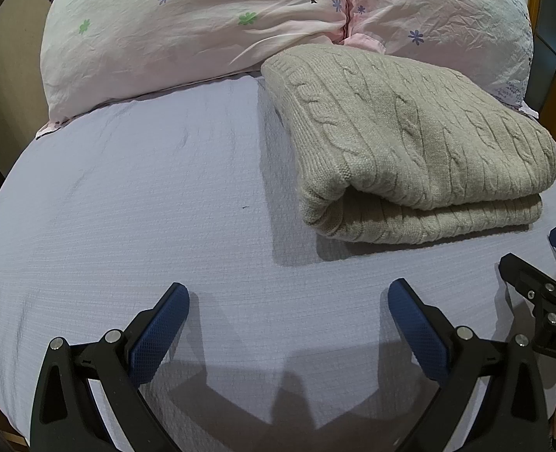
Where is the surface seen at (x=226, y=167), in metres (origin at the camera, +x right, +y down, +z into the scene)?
(-0.037, -0.041, 0.164)

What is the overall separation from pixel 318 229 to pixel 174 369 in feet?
0.311

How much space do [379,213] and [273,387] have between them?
94 millimetres

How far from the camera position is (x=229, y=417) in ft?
0.257

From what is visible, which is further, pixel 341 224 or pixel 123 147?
pixel 123 147

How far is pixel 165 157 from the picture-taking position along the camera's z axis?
17.7cm

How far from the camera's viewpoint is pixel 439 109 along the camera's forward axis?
0.368 ft

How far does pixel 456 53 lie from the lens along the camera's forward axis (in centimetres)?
21.8

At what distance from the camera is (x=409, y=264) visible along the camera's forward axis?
0.115 m

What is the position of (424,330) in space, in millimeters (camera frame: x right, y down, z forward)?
(53, 38, 70)

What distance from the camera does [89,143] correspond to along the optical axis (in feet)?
0.687

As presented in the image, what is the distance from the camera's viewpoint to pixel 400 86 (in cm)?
11.2

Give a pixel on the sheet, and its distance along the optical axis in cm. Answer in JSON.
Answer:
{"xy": [134, 204], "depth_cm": 14.9}

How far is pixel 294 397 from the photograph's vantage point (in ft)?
0.275

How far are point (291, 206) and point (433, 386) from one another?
0.419ft

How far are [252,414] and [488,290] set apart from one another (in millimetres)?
144

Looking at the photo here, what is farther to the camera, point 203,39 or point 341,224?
point 203,39

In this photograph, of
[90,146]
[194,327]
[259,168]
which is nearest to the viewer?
[194,327]
